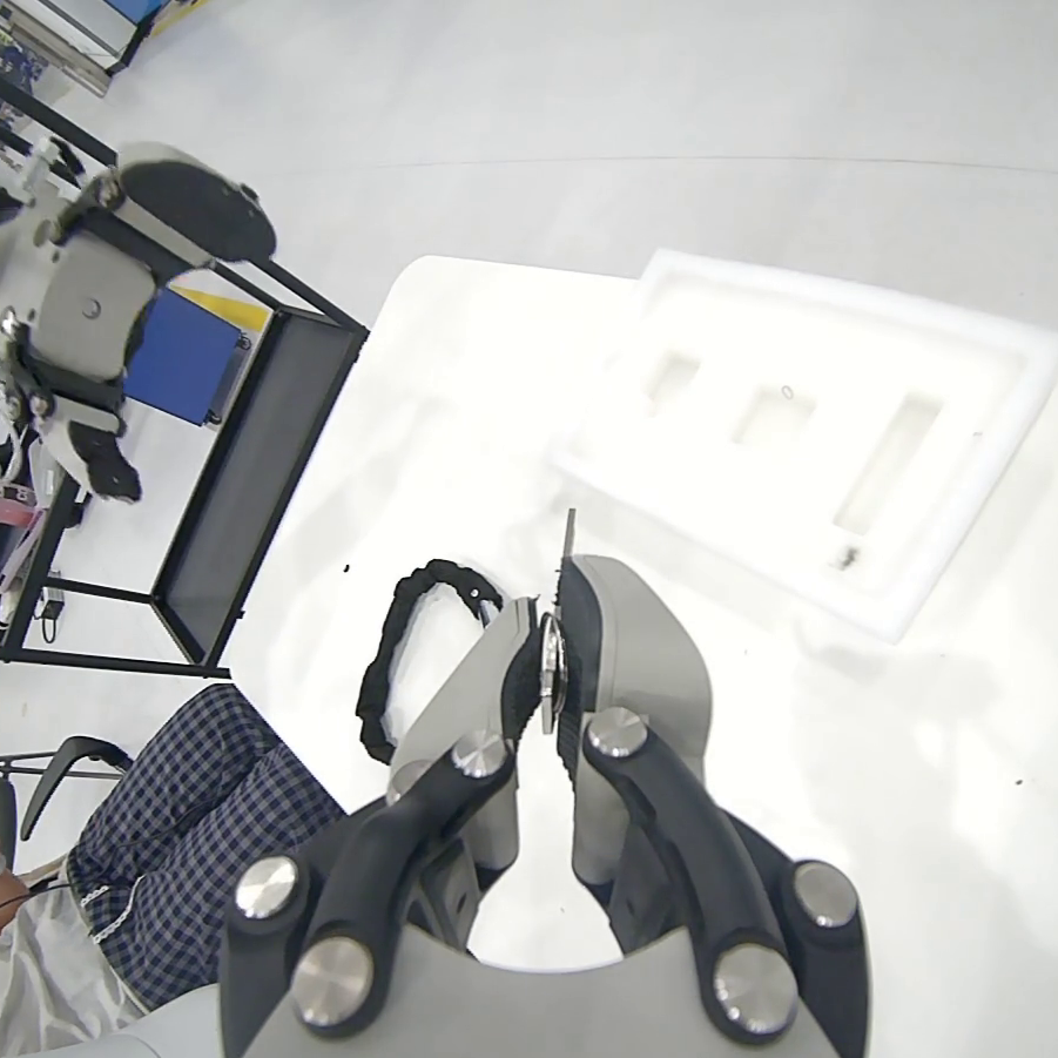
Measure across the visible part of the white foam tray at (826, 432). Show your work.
Real size ≈ 21.1 cm
Opposite edges: (729, 558), (871, 287)
Size in pixels = sqrt((871 - 729)^2 + (558 - 287)^2) = 306 px
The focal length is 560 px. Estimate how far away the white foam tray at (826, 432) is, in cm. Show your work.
Depth = focal length * real size / size in pixels = 560 * 21.1 / 306 = 38.6 cm
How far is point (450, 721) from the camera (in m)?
0.10
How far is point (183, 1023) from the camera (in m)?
0.39
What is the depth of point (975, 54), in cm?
94.2
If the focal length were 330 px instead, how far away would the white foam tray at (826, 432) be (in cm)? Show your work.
Depth = focal length * real size / size in pixels = 330 * 21.1 / 306 = 22.8 cm
